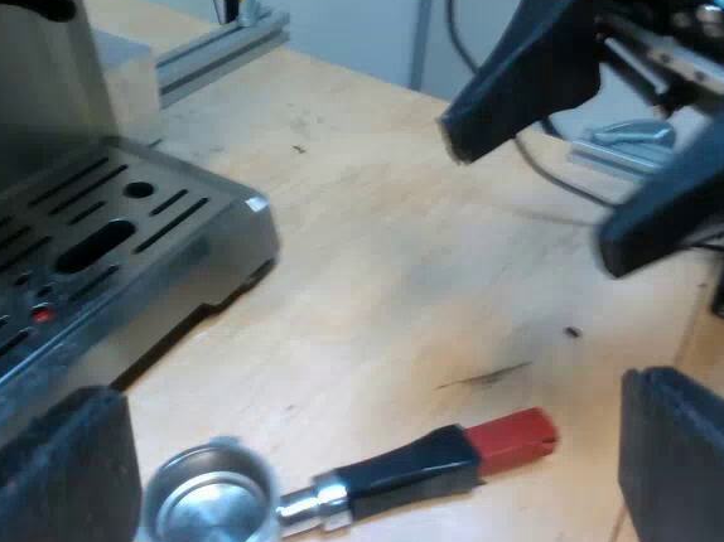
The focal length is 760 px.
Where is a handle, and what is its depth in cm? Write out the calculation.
Position in the image: (435, 465)
Edges: (348, 501), (475, 451)
Size in pixels = sqrt((475 - 348)^2 + (501 - 451)^2) = 136 px
Physical size: about 6.6 cm
Depth = focal length * physical size / size in pixels = 760 * 6.6 / 136 = 36.9 cm
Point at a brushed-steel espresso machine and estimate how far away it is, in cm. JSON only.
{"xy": [93, 243], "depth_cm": 43.4}
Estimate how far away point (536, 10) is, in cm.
27.3
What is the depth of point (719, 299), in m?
0.52
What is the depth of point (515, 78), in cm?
26.8
